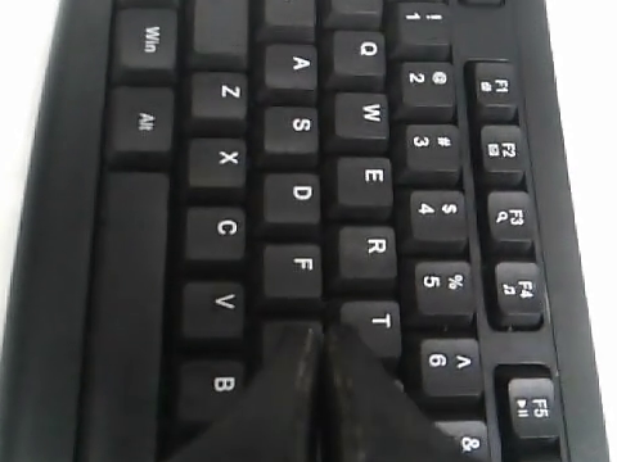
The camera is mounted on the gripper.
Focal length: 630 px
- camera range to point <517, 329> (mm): 158
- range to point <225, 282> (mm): 153
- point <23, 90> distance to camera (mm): 181
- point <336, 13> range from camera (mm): 175
